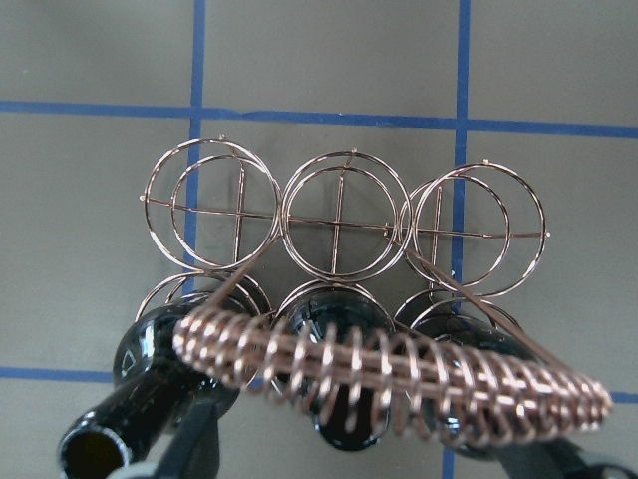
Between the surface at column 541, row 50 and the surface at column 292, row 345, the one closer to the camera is the surface at column 292, row 345.
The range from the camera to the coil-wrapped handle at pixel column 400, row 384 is 94 mm.
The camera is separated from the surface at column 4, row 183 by 412 mm.
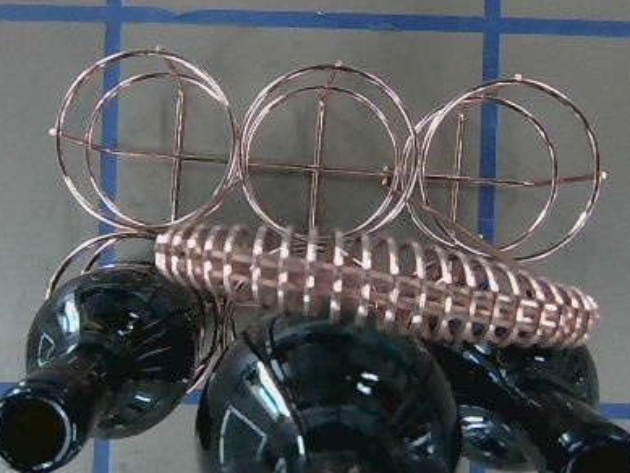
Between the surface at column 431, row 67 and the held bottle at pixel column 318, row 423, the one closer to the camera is the held bottle at pixel column 318, row 423.
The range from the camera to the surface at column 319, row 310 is 158 mm.
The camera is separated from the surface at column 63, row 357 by 248 mm.
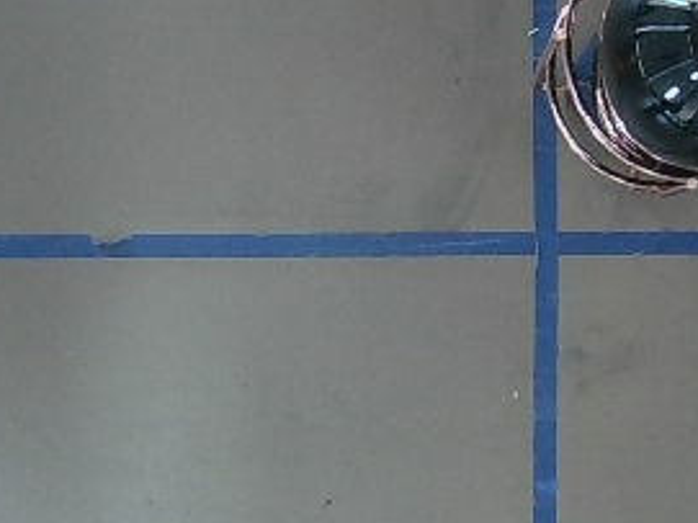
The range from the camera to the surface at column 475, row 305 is 501 mm.
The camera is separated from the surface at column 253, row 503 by 512 mm.
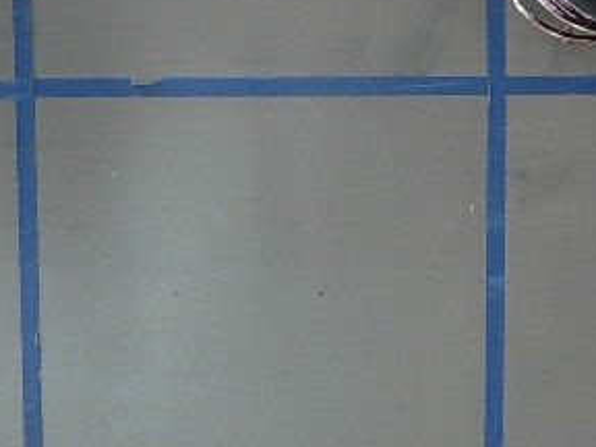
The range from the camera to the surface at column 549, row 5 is 393 mm.
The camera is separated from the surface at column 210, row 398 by 533 mm.
